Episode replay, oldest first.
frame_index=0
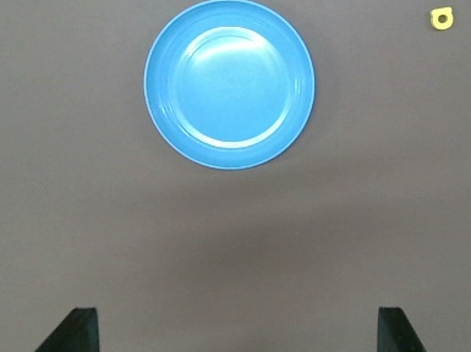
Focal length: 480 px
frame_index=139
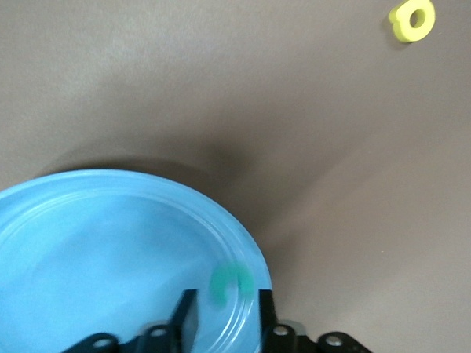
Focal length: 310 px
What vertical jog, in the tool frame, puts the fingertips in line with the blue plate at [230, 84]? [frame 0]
The blue plate at [230, 84] is 9.1 centimetres up.
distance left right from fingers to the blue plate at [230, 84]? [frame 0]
Approximately 3.6 centimetres left.
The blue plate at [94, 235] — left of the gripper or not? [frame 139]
yes
